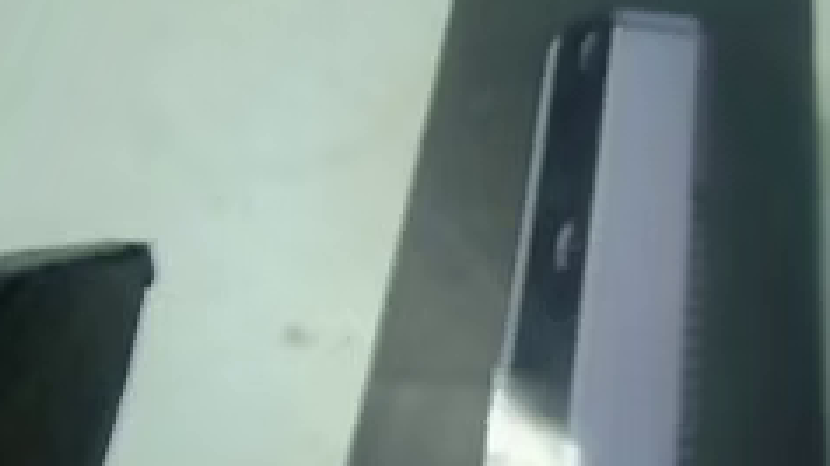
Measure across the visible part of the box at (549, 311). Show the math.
Actual span ≈ 5.5 cm
Endpoints: (383, 311), (817, 311)
Apparent span = 817 - 383 = 434 px
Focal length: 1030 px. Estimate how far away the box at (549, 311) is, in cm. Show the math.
Distance from the camera = focal length * actual span / apparent span = 1030 * 5.5 / 434 = 13.1 cm
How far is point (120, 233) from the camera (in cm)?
17.8
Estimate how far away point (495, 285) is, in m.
0.13
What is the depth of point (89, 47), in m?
0.20
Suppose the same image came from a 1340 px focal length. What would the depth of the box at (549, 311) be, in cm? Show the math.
Distance from the camera = focal length * actual span / apparent span = 1340 * 5.5 / 434 = 17.0 cm
